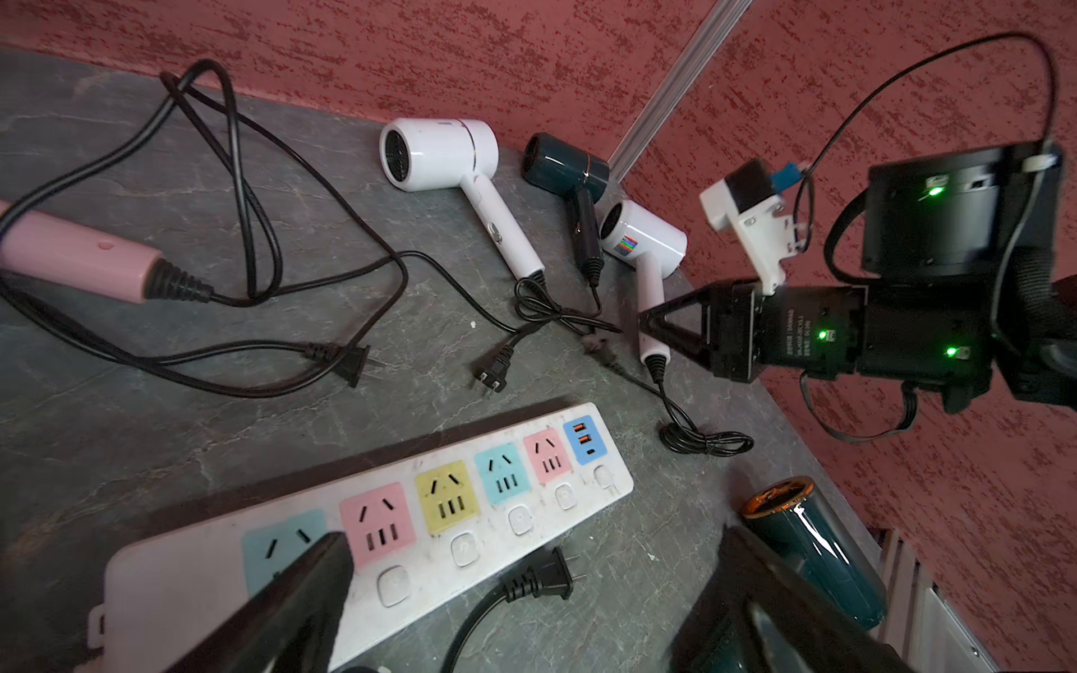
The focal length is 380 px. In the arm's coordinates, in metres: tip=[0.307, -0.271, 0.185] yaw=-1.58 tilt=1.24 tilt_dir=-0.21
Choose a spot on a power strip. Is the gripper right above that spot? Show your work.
Power strip: at (446, 515)
Where the gripper would land: (393, 618)
Offset right in the image ≈ 0.020 m
Offset up in the image ≈ 0.049 m
Image right, in the arm's axes = (cos(yaw), sin(yaw)) = (cos(-1.58), sin(-1.58)) = (-0.009, -1.000)
Image up, in the arm's axes = (-sin(yaw), cos(yaw)) = (1.000, -0.009)
Move = offset right * image right + offset up * image up = 0.020 * (-0.009, -1.000) + 0.049 * (1.000, -0.009) = (0.049, -0.020) m
Target = tip + move = (0.307, -0.271) + (0.049, -0.020) = (0.356, -0.291) m
Length of the move = sqrt(0.049^2 + (-0.020)^2) = 0.053 m
Lined up (within 0.02 m)? 0.053 >= 0.02, so no
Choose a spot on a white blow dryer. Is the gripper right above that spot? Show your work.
White blow dryer: at (435, 152)
Where the gripper would land: (393, 618)
Offset right in the image ≈ -0.052 m, ignoring height (the point only appears right of the landing spot because of the viewpoint)
Offset up in the image ≈ 0.361 m
Image right, in the arm's axes = (cos(yaw), sin(yaw)) = (cos(-1.58), sin(-1.58)) = (-0.009, -1.000)
Image up, in the arm's axes = (-sin(yaw), cos(yaw)) = (1.000, -0.009)
Move = offset right * image right + offset up * image up = -0.052 * (-0.009, -1.000) + 0.361 * (1.000, -0.009) = (0.361, 0.049) m
Target = tip + move = (0.307, -0.271) + (0.361, 0.049) = (0.668, -0.222) m
Length of the move = sqrt(0.361^2 + 0.049^2) = 0.364 m
Lined up (within 0.02 m)? 0.364 >= 0.02, so no
